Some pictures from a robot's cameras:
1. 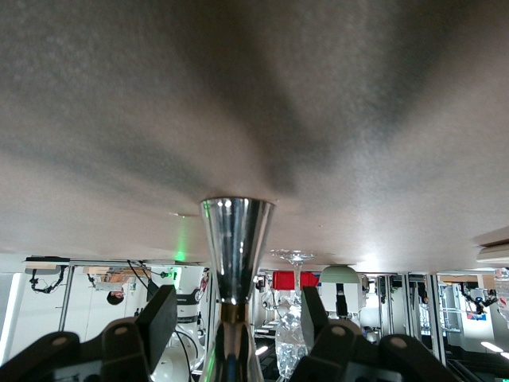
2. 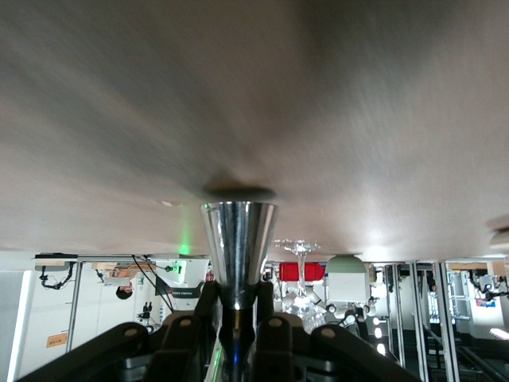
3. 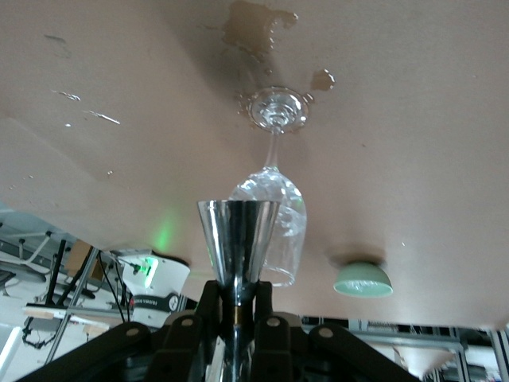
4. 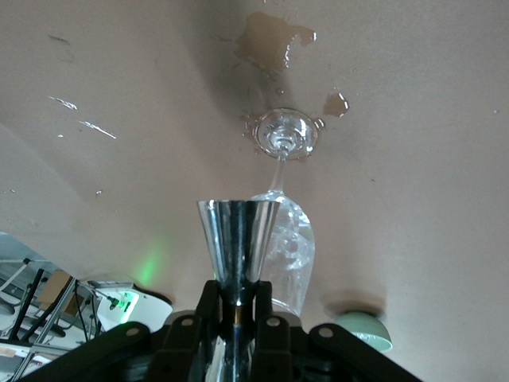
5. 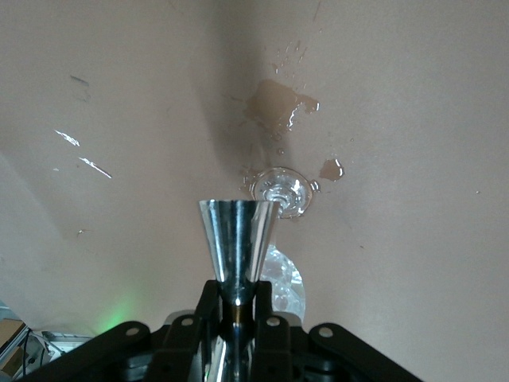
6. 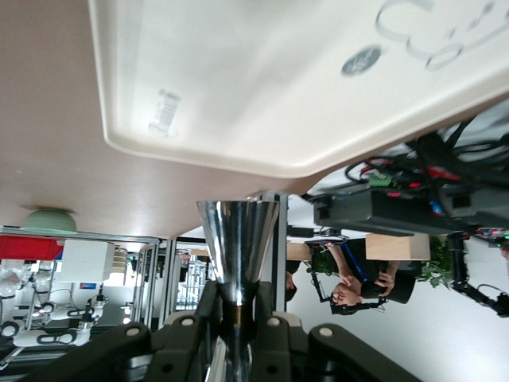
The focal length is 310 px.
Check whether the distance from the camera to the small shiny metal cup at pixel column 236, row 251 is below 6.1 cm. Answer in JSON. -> {"value": false}
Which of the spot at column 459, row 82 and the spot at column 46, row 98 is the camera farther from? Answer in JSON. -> {"value": "spot at column 46, row 98"}
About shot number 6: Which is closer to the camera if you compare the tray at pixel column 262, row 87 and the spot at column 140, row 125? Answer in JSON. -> {"value": "tray at pixel column 262, row 87"}
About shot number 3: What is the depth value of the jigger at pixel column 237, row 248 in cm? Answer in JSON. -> {"value_cm": 14.4}
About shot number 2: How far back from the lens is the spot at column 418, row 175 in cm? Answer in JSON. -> {"value_cm": 12.2}
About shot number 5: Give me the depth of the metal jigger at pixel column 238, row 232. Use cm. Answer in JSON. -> {"value_cm": 14.2}
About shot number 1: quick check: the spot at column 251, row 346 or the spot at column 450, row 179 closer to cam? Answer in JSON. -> {"value": "spot at column 450, row 179"}
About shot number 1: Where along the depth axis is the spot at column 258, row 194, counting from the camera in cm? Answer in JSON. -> {"value_cm": 13.7}
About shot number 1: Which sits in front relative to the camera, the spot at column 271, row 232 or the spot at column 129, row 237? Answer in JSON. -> {"value": "spot at column 271, row 232"}
